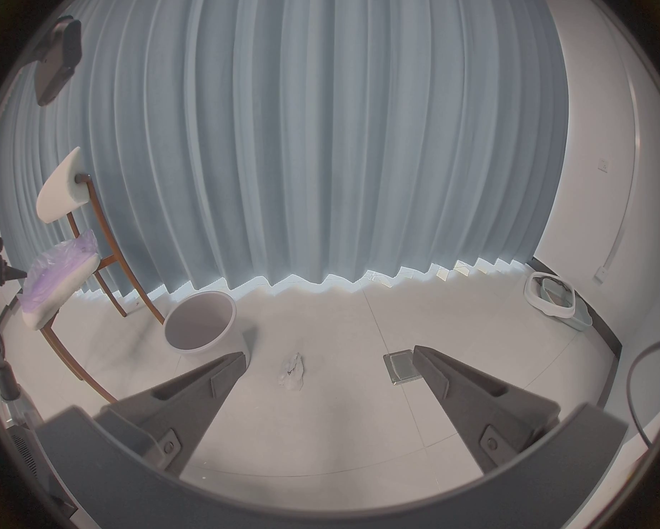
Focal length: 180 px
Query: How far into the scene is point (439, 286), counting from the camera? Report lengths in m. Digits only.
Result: 0.92
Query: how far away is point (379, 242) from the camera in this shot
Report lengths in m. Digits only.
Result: 0.86
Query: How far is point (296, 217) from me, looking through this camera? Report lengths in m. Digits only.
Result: 0.76
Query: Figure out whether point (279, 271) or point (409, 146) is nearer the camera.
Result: point (409, 146)
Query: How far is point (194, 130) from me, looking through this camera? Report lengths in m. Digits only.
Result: 0.45
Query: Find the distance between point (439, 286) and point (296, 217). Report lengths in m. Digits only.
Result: 0.82
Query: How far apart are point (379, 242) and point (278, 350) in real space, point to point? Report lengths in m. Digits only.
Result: 0.64
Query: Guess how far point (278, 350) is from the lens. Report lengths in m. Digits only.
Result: 0.62
